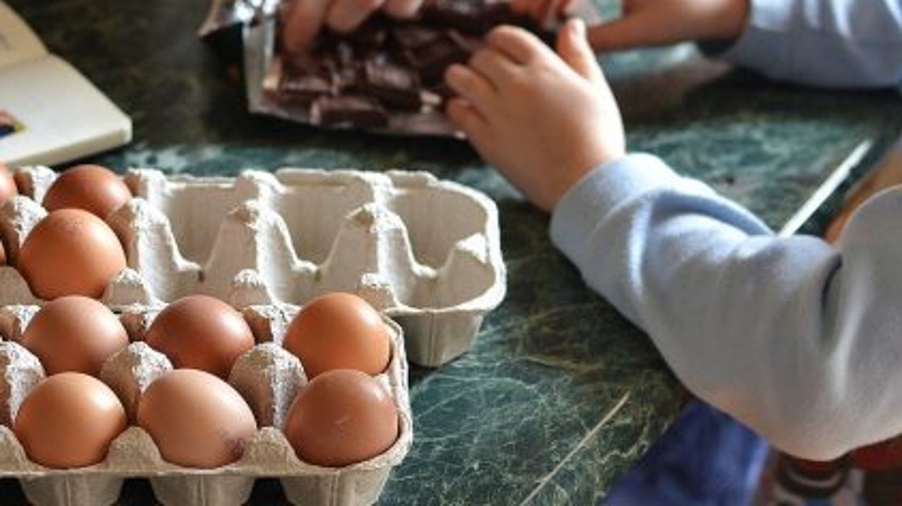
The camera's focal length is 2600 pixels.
the chocolate packaging depth from viewpoint - 50.7 in
the spot at pixel <18, 370> z-depth - 39.2 in
estimated 3D distance, the chocolate packaging at <370, 52> to the egg carton at <281, 248> - 8.4 in
